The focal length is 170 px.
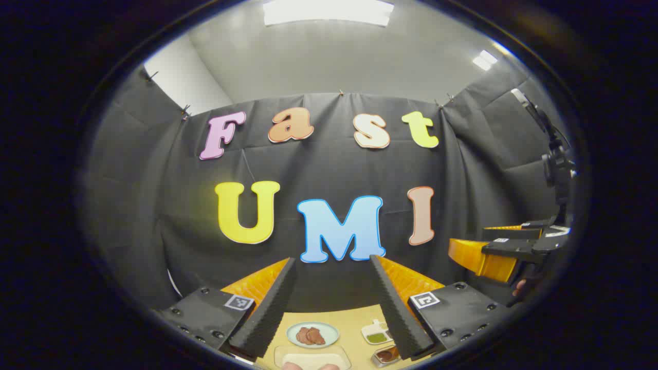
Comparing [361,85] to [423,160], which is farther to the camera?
[361,85]

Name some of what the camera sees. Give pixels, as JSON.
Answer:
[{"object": "white tray", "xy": [288, 357]}]

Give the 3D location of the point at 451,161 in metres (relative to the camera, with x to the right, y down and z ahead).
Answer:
(0.492, -0.111, 0.528)

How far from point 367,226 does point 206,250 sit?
0.78 m

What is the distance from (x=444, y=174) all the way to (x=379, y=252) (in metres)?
0.45

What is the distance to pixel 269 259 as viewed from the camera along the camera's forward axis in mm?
596

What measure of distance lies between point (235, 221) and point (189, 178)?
0.37m

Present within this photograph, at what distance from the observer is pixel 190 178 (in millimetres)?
601

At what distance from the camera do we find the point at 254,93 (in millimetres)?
1955

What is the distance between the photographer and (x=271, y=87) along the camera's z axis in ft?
6.03

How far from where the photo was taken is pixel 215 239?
1.939 feet

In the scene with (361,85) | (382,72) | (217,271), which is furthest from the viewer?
(361,85)

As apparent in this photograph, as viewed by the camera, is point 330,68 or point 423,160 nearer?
point 423,160

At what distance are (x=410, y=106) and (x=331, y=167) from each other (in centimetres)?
51.4

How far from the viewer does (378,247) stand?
0.60 meters

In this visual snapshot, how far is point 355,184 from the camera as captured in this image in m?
0.63

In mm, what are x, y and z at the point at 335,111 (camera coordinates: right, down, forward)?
(26, -364, 644)

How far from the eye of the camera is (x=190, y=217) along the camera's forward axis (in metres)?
0.59
